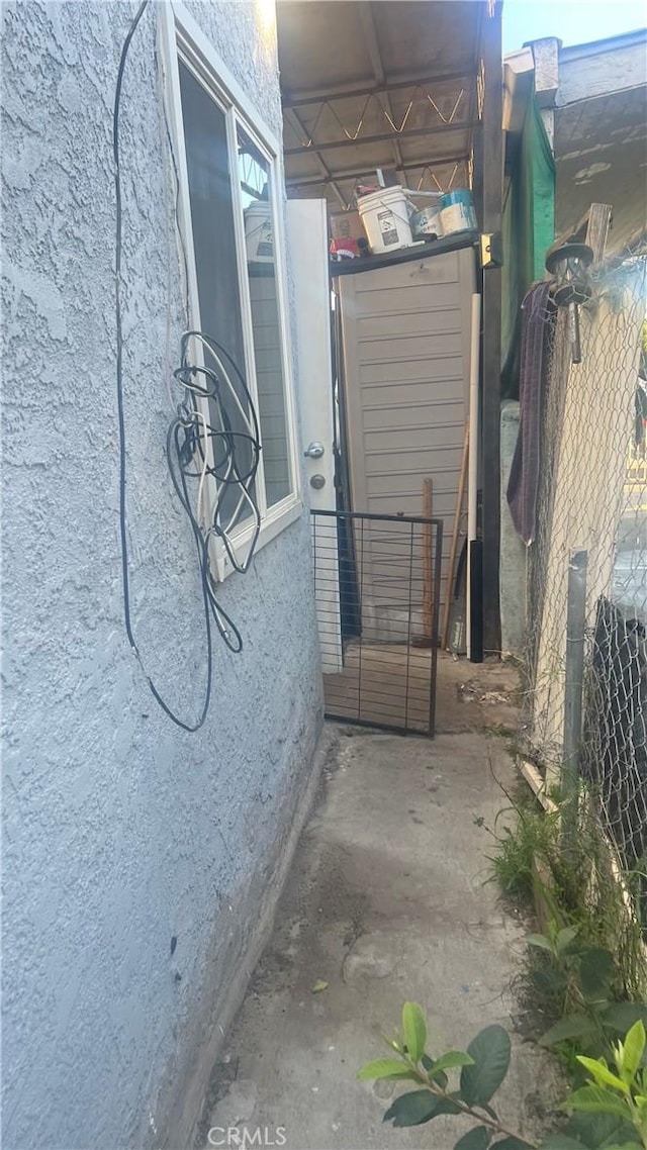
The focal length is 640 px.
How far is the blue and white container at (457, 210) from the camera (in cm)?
408.2
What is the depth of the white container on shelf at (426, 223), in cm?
422.7
